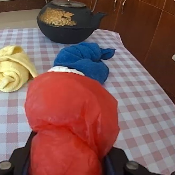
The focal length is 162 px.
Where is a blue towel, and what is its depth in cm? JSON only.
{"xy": [86, 61], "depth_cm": 25.0}
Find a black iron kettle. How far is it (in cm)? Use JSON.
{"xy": [66, 22], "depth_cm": 31.9}
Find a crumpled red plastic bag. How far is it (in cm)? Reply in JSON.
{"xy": [72, 124], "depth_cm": 9.1}
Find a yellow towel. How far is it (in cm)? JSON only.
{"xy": [9, 69], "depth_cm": 22.4}
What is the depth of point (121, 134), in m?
0.199
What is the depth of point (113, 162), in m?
0.083
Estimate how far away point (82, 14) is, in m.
0.326
